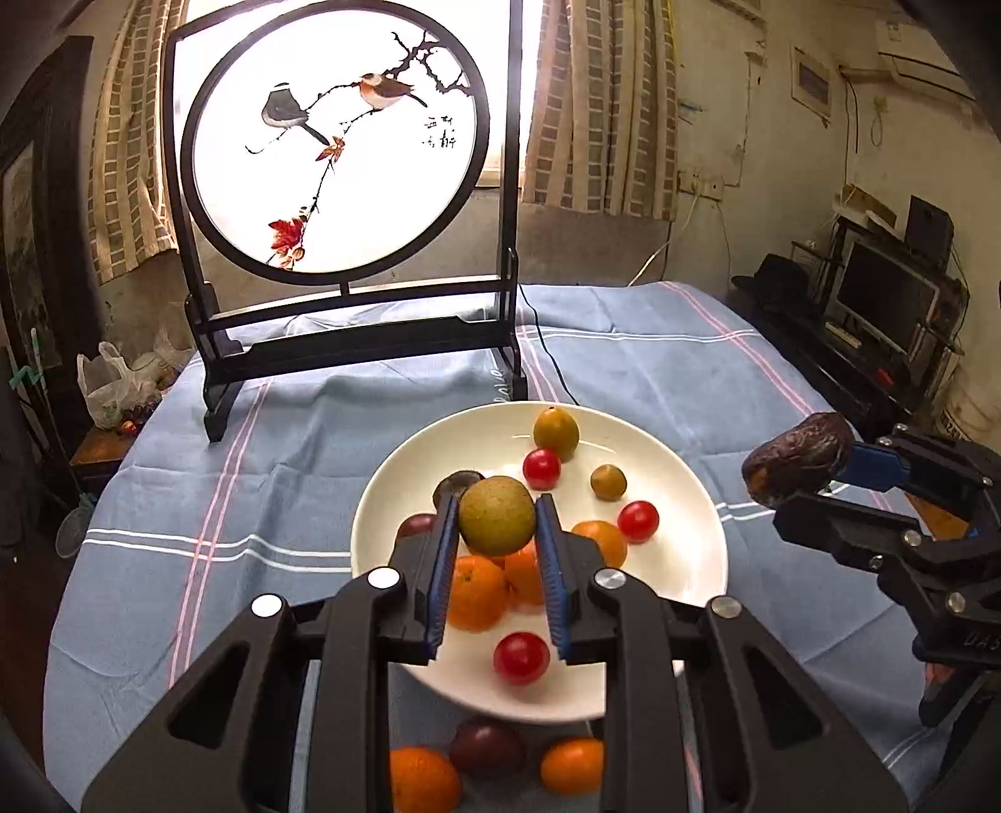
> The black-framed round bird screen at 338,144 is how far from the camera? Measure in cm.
Looks like 26.8 cm.
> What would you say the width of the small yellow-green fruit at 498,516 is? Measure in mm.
Probably around 23 mm.
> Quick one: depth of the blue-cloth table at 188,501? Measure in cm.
Close to 26.3 cm.
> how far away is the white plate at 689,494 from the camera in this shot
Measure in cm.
Close to 26.9 cm.
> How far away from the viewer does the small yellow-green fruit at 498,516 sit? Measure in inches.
Estimated at 4.3 in.
